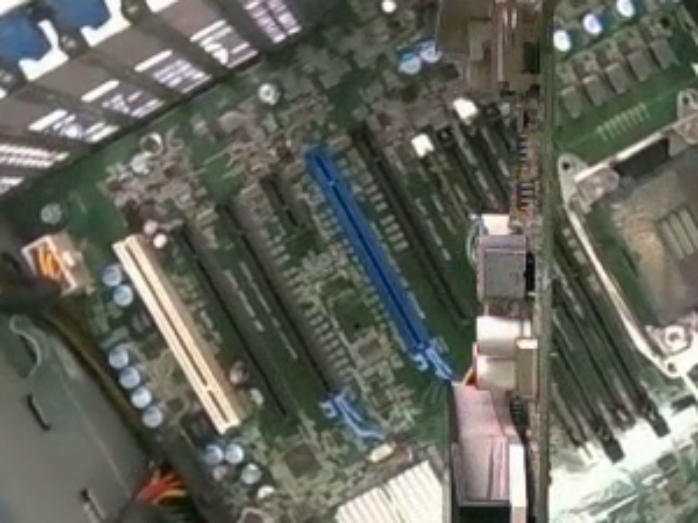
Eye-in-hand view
> How far apart are the processor socket at pixel column 687, row 217 and the point at column 245, row 347 in real space, point to point? (in cm)
18.7 centimeters
> Judge whether the processor socket at pixel column 687, row 217 lies more than 64 centimeters away from the camera. Answer yes or no.
no
> How far away from the viewer does the point at column 373, row 414 sit? (in cm)
37.8 centimeters
> Find the distance between the point at column 189, row 259 and the camera. (in cm)
37.1 centimeters
> Distance of the point at column 429, row 521 relative to the point at column 373, row 414? (in cm)
4.9 centimeters
